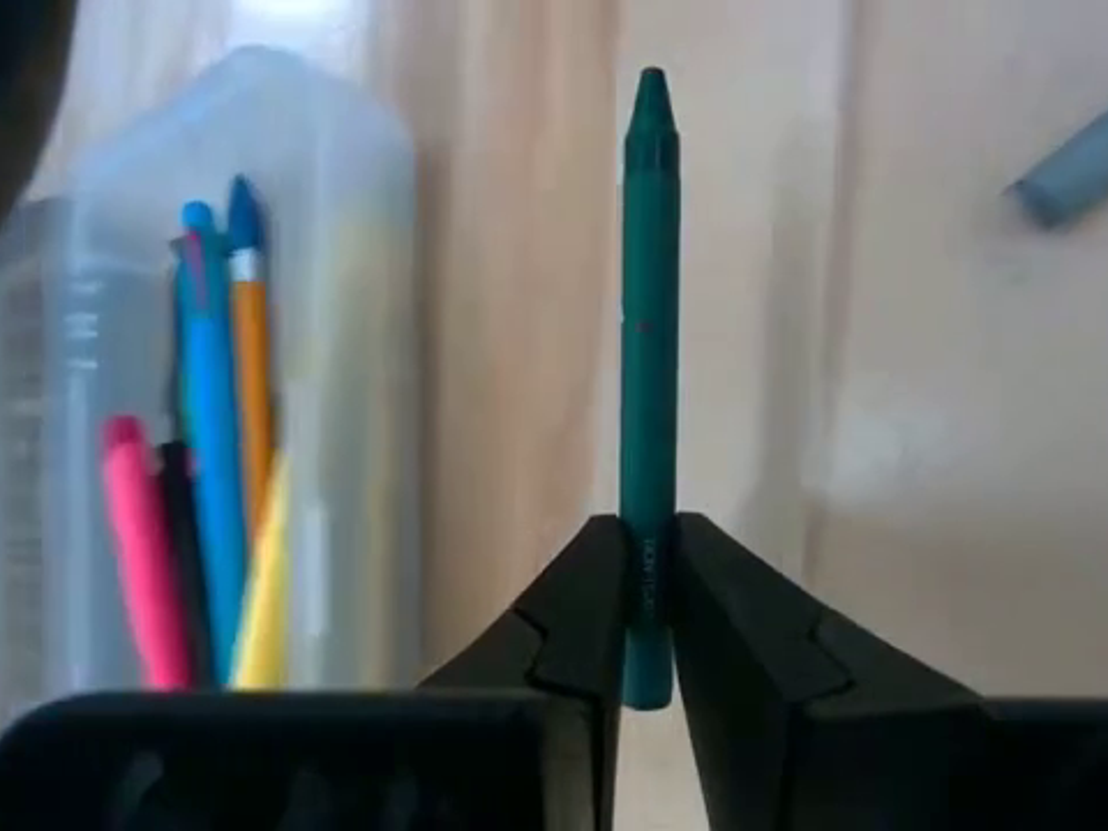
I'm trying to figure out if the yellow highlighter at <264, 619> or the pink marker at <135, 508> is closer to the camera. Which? yellow highlighter
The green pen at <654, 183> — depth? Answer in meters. 0.094
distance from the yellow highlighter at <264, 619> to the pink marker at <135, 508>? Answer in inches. 2.7
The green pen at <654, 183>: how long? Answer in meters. 0.082
